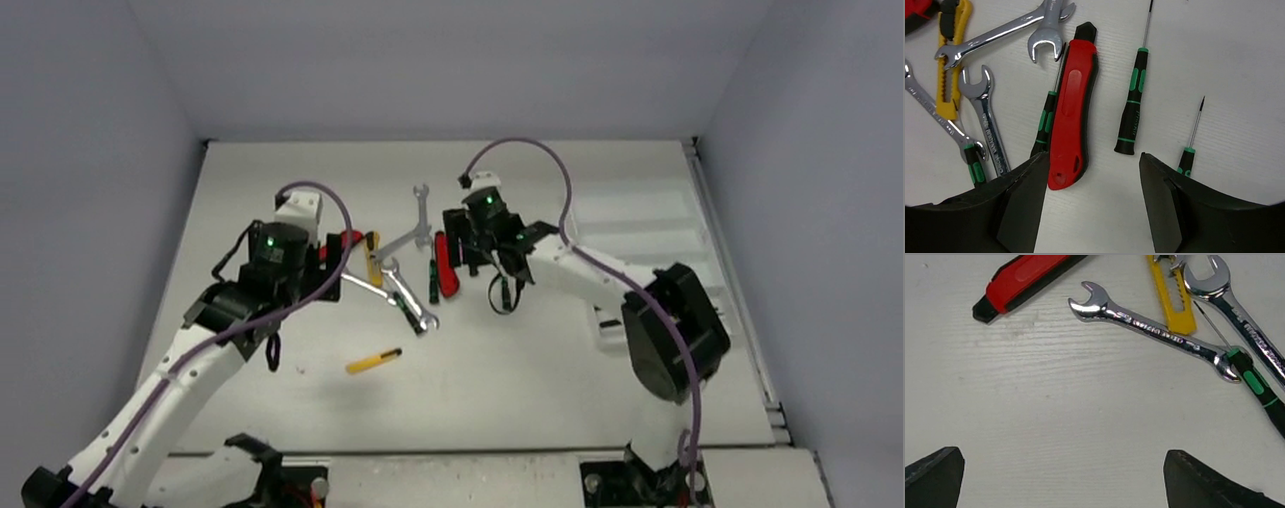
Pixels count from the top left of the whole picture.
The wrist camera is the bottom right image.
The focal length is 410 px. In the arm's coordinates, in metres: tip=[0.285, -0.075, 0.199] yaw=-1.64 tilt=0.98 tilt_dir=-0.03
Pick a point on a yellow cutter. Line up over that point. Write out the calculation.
Yellow cutter: at (1164, 258)
Going straight down, the gripper lands at: (1083, 453)
Gap right in the picture ≈ 0.066 m
Gap up in the picture ≈ 0.159 m
Picture right, in the arm's axes = (cos(yaw), sin(yaw)) = (cos(-1.64), sin(-1.64)) = (-0.069, -0.998)
Picture up, in the arm's axes = (-sin(yaw), cos(yaw)) = (0.998, -0.069)
Move = gap right × picture right + gap up × picture up = 0.066 × (-0.069, -0.998) + 0.159 × (0.998, -0.069) = (0.154, -0.077) m
Target = tip + move = (0.285, -0.075) + (0.154, -0.077) = (0.439, -0.152) m
Length of the move = √(0.154² + (-0.077)²) = 0.172 m
Lined up before moving (within 0.02 m)? 0.172 ≥ 0.02, so no
